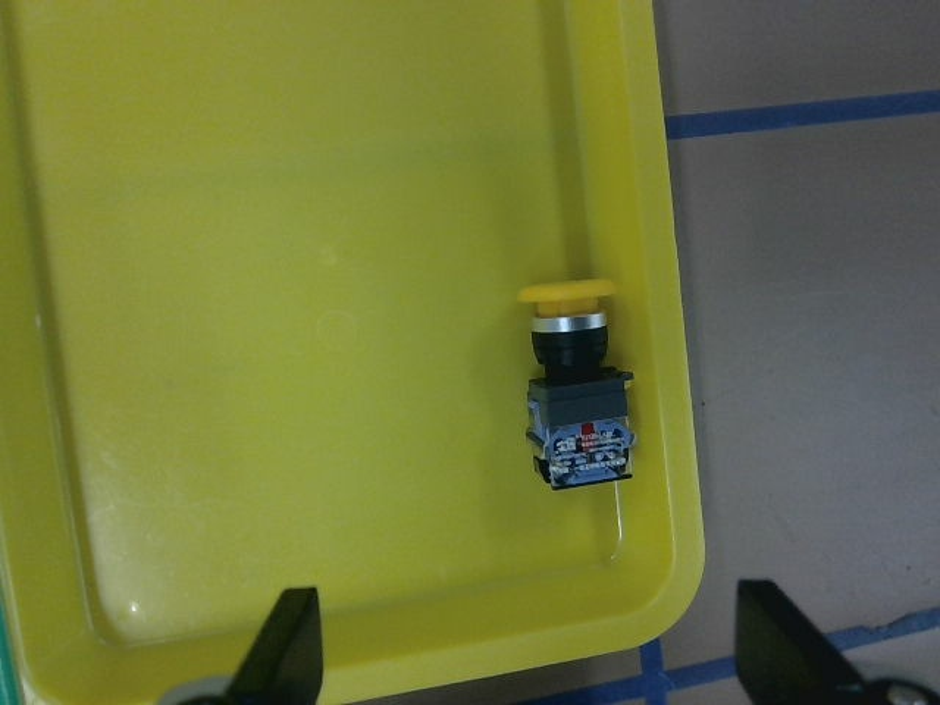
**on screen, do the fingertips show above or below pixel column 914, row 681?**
above

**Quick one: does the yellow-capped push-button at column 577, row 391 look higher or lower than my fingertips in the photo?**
higher

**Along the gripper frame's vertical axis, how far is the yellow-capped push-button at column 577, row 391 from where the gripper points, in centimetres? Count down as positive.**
-3.2

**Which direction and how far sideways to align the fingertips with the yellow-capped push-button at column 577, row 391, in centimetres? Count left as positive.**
-2.7

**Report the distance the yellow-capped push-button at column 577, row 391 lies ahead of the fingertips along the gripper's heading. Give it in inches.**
3.9

